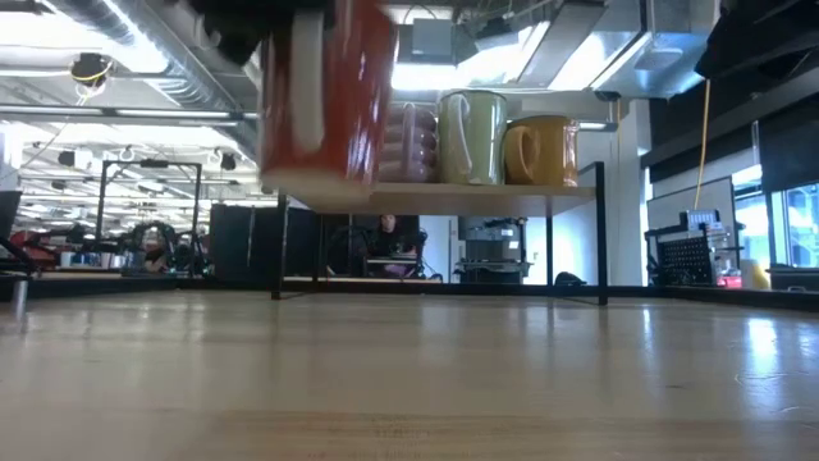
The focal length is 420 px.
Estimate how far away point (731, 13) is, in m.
0.195
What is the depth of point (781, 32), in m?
0.227
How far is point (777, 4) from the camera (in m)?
0.188
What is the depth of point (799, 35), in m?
0.224
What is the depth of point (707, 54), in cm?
23.0
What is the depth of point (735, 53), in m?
0.226
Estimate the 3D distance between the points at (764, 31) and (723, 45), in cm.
2.3
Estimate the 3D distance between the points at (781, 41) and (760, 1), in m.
0.052
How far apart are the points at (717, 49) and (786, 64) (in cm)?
10.5
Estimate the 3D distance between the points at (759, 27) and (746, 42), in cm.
1.4
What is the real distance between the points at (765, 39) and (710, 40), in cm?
8.4
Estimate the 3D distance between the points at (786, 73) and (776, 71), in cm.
1.1
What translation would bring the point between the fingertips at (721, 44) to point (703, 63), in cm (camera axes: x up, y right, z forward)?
-0.3, 0.2, 1.6
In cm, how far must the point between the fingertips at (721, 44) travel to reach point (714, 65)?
1.7
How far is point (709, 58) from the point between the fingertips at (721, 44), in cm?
1.7
